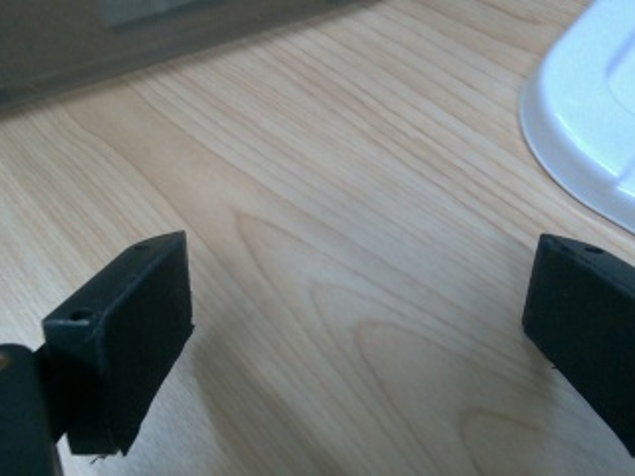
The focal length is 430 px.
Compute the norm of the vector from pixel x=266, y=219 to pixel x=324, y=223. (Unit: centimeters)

That's roughly 1.6 cm.

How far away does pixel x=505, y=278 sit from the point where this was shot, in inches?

Close to 4.3 in.

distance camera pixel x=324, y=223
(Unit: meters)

About 0.120 m from the camera.

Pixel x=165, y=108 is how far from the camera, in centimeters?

It's roughly 14.7 cm from the lens.

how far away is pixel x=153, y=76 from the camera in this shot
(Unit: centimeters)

It's 15.6 cm away.

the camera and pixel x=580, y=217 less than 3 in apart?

No

